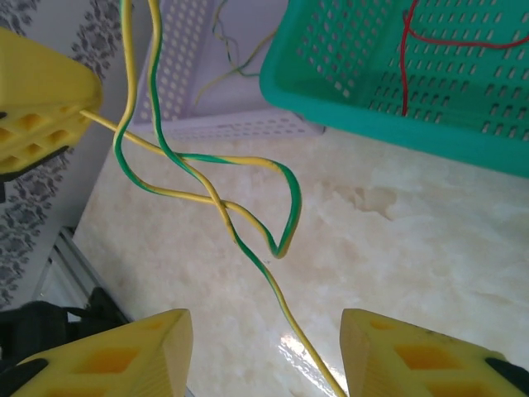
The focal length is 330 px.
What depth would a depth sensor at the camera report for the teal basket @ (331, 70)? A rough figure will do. 29 cm
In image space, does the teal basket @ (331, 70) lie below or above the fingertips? above
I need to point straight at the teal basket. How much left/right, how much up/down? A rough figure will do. right 6 cm, up 5 cm
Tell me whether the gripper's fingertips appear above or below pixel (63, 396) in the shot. above
